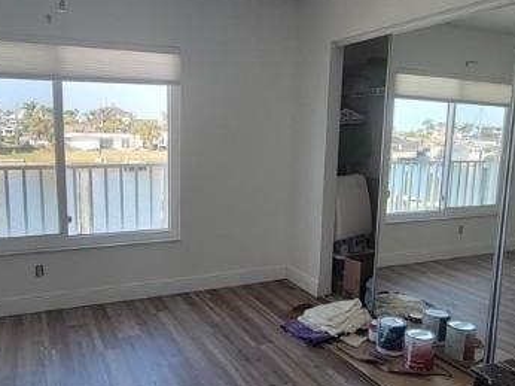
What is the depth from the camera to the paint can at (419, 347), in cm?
295.7
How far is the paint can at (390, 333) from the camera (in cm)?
316.8
